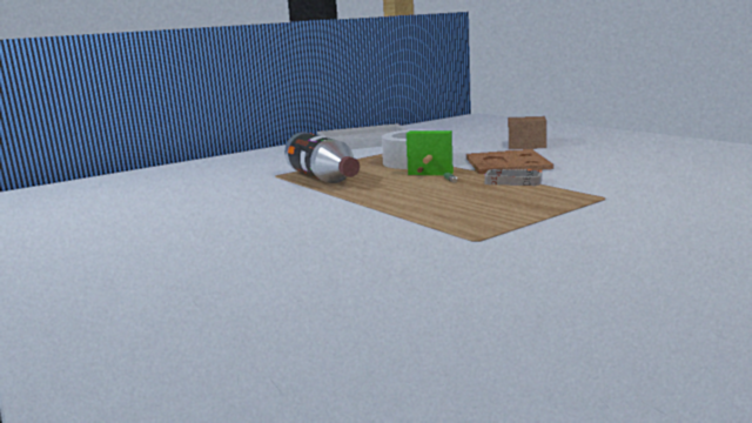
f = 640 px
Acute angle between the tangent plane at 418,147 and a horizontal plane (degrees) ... 90
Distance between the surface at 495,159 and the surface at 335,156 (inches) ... 11.3
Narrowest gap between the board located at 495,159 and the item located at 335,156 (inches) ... 7.4
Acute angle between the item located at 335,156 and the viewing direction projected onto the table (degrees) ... 30
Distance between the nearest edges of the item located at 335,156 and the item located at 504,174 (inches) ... 7.3
